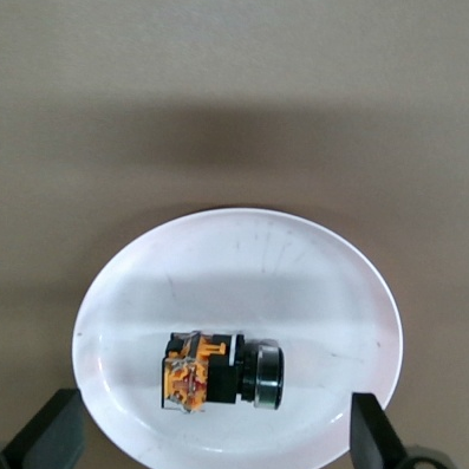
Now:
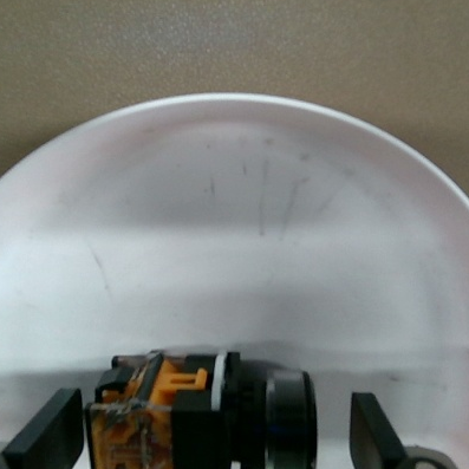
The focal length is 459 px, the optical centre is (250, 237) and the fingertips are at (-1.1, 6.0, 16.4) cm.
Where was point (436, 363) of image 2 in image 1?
[357, 347]
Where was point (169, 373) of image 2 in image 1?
[204, 344]
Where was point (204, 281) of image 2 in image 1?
[227, 294]
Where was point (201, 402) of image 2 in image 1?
[223, 361]
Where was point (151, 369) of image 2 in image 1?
[194, 341]
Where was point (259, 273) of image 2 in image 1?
[259, 291]
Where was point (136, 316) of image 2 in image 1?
[188, 310]
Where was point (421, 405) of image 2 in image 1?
[348, 370]
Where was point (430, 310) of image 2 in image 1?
[355, 318]
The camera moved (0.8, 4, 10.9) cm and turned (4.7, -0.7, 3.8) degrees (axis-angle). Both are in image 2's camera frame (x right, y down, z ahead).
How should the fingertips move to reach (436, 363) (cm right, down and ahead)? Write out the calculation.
Same point in image 1: (357, 347)
Lens distortion: small
Without the rotation = (357, 347) rotated by (-4.7, 0.7, -3.8) degrees = (374, 380)
Shift in x = 374 − 436 = -62 px
Pixels from centre = 374 − 250 = 124 px
Depth = (focal length × move right − pixels from centre × move ahead) / shift = (459 × 0.8 − 124 × 10.9) / (-62) = (367.2 − 1351.6) / (-62) = -984.4 / (-62) = 15.9 cm
Right of the camera = (x − centre x) × depth / focal length = (436 − 250) × 15.9 / 459 = 6.4 cm
Down from the camera = (y − centre y) × depth / focal length = (363 − 237) × 15.9 / 459 = 4.4 cm
From the fingertips = (right, down, depth) − fingertips = (6.4, 4.4, 15.9) − (-1.1, 6.0, 16.4) = (7.5, -1.6, -0.5) cm
Would the fingertips close on that exact spot? no
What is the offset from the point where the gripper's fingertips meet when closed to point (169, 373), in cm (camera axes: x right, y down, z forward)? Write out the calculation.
Same point in image 1: (204, 344)
Lens distortion: small
Without the rotation = (204, 344) rotated by (-4.7, 0.7, -3.8) degrees = (217, 387)
Shift in x = 217 − 169 = 48 px
Pixels from centre = 217 − 250 = -33 px
Depth = (focal length × move right − pixels from centre × move ahead) / shift = (459 × 0.8 − (-33) × 10.9) / 48 = (367.2 − (-359.7)) / 48 = 726.9 / 48 = 15.1 cm
Right of the camera = (x − centre x) × depth / focal length = (169 − 250) × 15.1 / 459 = -2.7 cm
Down from the camera = (y − centre y) × depth / focal length = (373 − 237) × 15.1 / 459 = 4.5 cm
From the fingertips = (right, down, depth) − fingertips = (-2.7, 4.5, 15.1) − (-1.1, 6.0, 16.4) = (-1.6, -1.5, -1.3) cm
Would the fingertips close on that exact spot? maybe
